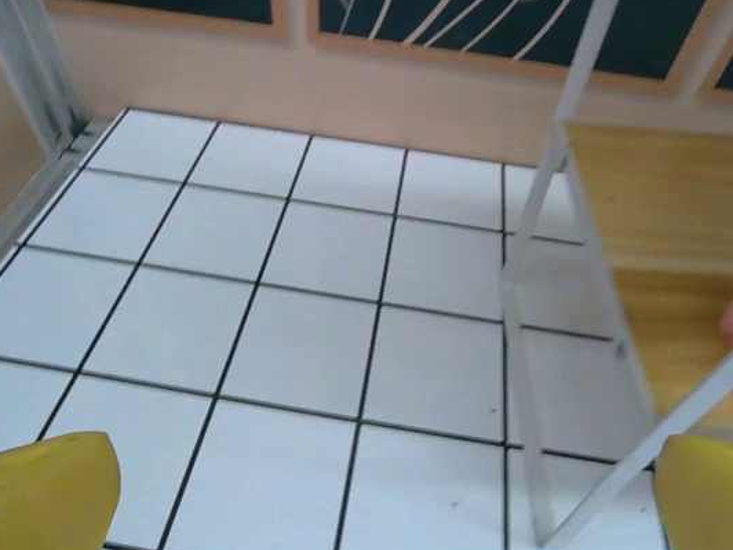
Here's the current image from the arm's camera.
distance camera to point (x=663, y=93): 473 mm
depth of point (x=79, y=181): 504 mm
point (x=408, y=501) z-depth: 340 mm
